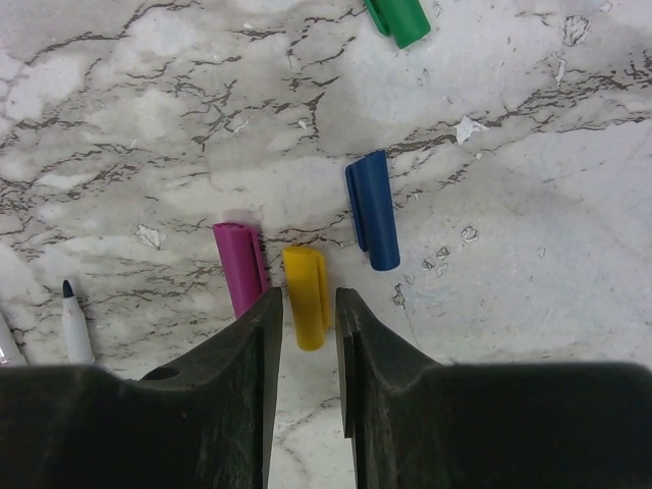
lens-to-purple cap seen at (238, 247) distance	14.4 cm
the blue cap seen at (368, 177) longest visible dimension	4.0 cm
direct distance the yellow cap seen at (304, 262)–the blue cap seen at (368, 177)	3.8 cm
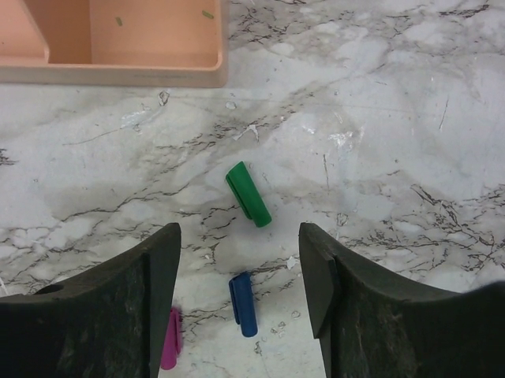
lens-to-blue cap seen at (242, 299) distance	19.8 cm
the green cap seen at (239, 180) longest visible dimension	4.1 cm
direct distance the blue cap seen at (242, 299)–the green cap seen at (239, 180)	7.6 cm
